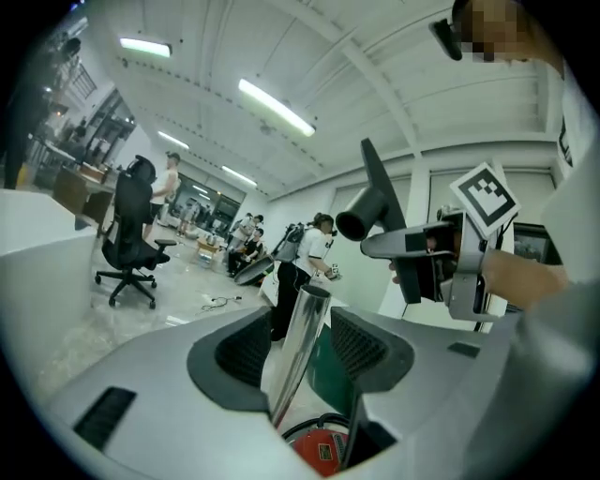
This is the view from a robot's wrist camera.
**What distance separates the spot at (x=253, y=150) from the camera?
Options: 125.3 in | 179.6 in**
125.3 in

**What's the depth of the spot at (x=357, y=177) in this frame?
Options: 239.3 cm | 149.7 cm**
239.3 cm

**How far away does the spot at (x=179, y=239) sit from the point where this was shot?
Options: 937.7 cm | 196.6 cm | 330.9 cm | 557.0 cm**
330.9 cm

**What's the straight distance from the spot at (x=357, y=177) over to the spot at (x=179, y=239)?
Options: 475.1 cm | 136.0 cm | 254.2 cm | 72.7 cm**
475.1 cm

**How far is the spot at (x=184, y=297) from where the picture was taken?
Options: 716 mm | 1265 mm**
1265 mm

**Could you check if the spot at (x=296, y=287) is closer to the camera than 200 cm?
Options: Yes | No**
Yes

